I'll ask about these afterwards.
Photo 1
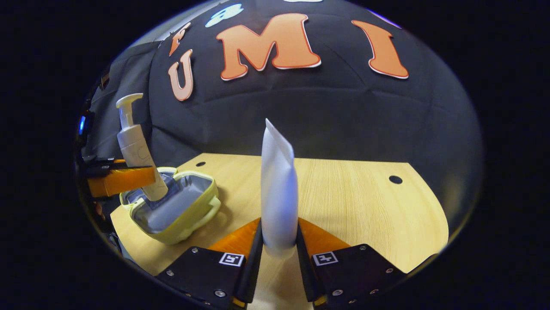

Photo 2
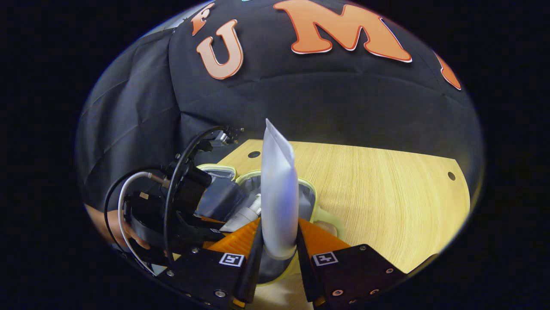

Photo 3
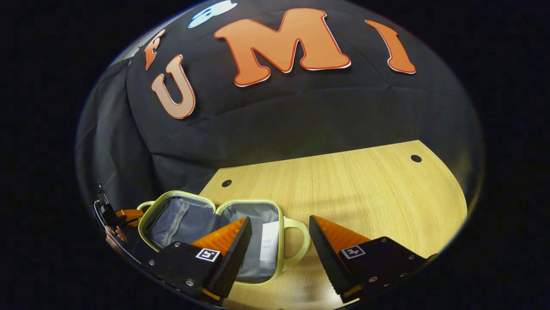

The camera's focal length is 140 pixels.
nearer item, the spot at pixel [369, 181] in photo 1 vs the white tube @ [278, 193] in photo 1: The white tube @ [278, 193] in photo 1.
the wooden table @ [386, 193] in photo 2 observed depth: 0.251 m.
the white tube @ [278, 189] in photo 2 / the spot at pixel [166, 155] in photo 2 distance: 0.762 m.
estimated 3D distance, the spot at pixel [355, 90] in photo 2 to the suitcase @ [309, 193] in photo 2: 0.335 m.
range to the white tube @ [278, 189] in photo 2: 0.092 m.
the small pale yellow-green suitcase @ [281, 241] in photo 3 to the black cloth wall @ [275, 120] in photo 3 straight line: 0.392 m.
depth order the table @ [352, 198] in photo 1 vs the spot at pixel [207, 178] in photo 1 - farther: The spot at pixel [207, 178] in photo 1.
